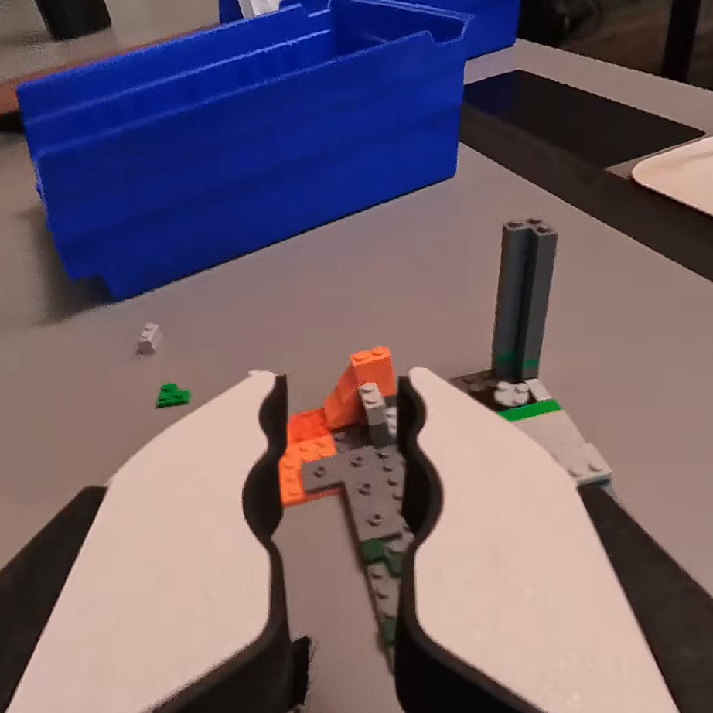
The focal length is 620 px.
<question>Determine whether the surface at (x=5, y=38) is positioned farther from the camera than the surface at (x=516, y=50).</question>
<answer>Yes</answer>
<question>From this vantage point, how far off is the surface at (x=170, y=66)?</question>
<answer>Around 0.548 metres</answer>
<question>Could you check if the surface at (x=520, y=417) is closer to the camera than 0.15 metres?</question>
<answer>No</answer>
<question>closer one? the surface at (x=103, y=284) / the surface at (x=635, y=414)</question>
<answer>The surface at (x=635, y=414)</answer>
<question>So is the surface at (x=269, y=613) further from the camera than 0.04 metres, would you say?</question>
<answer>Yes</answer>
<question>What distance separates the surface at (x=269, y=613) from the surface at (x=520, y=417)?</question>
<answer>Around 0.207 metres</answer>
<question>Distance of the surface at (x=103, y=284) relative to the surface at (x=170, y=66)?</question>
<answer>Around 0.221 metres</answer>
